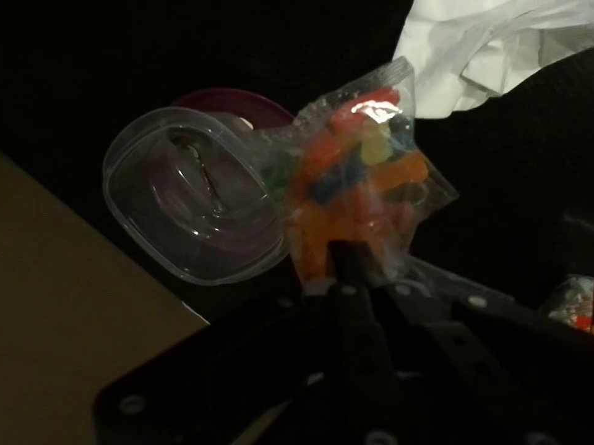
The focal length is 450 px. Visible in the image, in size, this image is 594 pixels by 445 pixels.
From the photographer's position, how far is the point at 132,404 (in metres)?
0.083

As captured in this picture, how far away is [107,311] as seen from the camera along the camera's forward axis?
518mm

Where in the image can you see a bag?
[360,167]

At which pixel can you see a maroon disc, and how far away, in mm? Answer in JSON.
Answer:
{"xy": [236, 101], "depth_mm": 409}

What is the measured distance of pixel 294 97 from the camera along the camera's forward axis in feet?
1.359

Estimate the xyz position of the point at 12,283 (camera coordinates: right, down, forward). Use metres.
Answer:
(-0.294, 0.064, 0.448)

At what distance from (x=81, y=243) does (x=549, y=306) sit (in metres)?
0.518

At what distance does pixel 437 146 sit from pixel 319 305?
32.7 centimetres

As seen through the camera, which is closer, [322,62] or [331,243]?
[331,243]

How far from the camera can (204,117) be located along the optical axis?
0.346 metres

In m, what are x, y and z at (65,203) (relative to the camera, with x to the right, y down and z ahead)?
(-0.283, -0.023, 0.534)

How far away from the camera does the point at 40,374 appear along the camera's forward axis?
0.433 meters

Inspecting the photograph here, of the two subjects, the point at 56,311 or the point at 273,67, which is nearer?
the point at 273,67

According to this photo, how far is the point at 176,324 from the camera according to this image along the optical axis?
0.583 meters

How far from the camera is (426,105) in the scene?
36.3 centimetres

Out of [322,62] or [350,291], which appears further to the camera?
[322,62]

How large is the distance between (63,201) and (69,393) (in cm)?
22.3

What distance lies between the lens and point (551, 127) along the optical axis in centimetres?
39.5

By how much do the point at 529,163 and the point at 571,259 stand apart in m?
0.116
